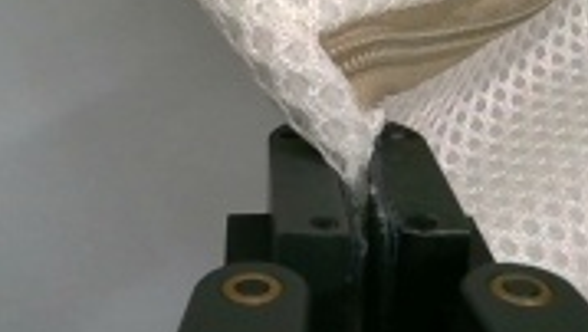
Looking through the camera, the point at (500, 90) is about 17 cm away.
Looking through the camera, the point at (543, 323) is about 7 cm away.
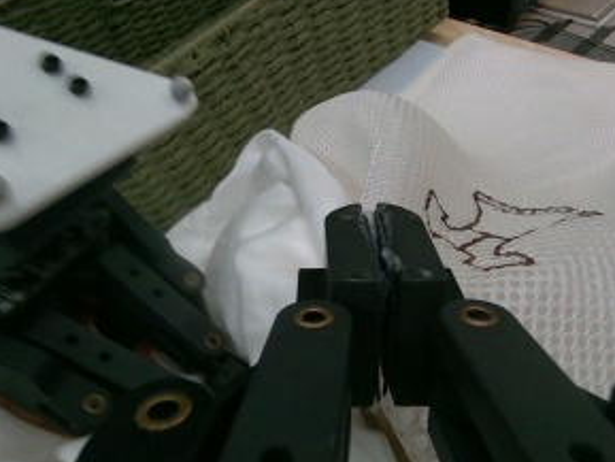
Looking through the camera, the point at (264, 11) is about 32 cm away.
Looking through the camera, the point at (156, 154) is about 32 cm away.
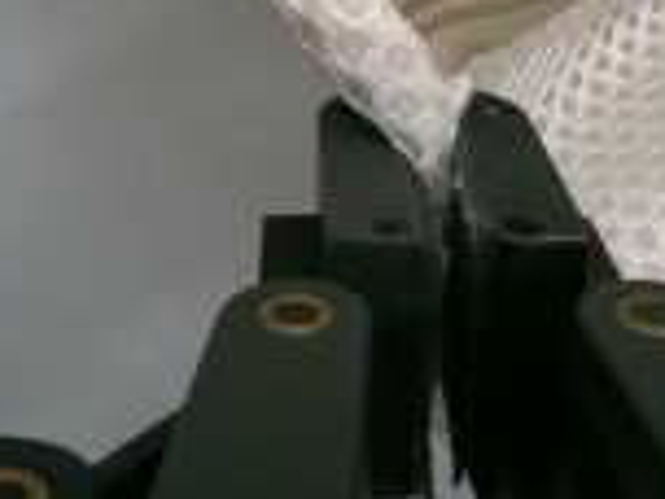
Looking through the camera, the point at (592, 466) is about 8 cm away.
Looking through the camera, the point at (260, 435) is about 6 cm away.
